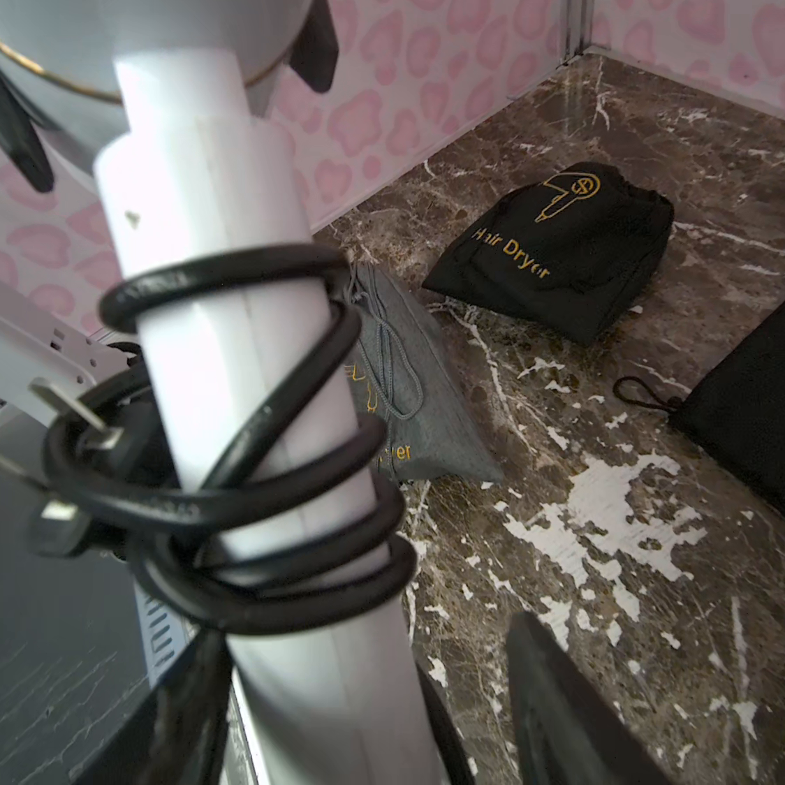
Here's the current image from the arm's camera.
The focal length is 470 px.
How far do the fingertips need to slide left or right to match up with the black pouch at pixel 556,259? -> From here, 17.4 centimetres to the right.
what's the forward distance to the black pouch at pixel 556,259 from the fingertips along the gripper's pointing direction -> 37.8 centimetres in the pointing direction.
